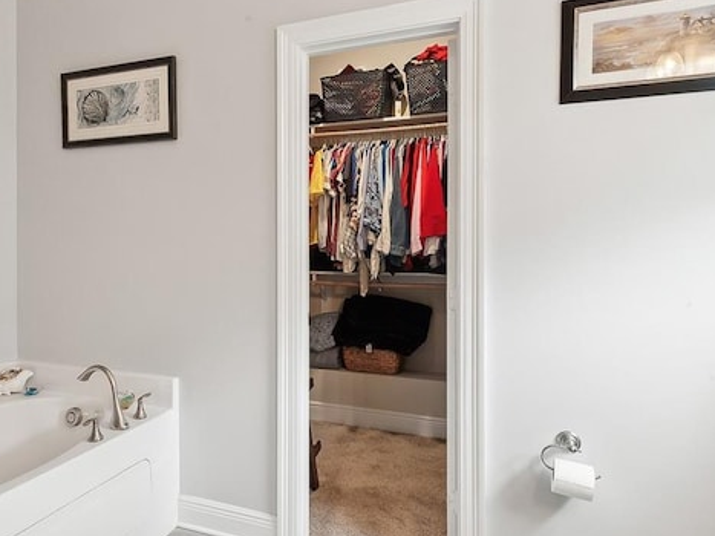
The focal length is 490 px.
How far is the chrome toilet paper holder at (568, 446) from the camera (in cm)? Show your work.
Opposite edges: (540, 451), (601, 478)
Real size: about 20.9 cm
Apparent size = sqrt((601 - 540)^2 + (478 - 451)^2) = 67 px
Distance from the camera = focal length * real size / apparent size = 490 * 20.9 / 67 = 152.9 cm
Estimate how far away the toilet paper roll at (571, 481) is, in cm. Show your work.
Opposite edges: (551, 475), (596, 482)
Real size: about 13.6 cm
Apparent size = sqrt((596 - 551)^2 + (482 - 475)^2) = 46 px
Distance from the camera = focal length * real size / apparent size = 490 * 13.6 / 46 = 144.9 cm
